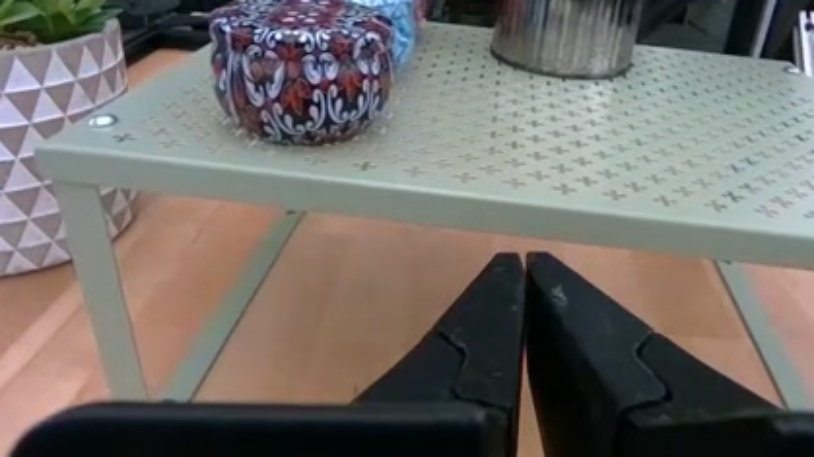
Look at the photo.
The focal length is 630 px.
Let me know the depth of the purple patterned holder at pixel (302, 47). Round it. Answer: 18 centimetres
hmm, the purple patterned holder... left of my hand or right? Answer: left
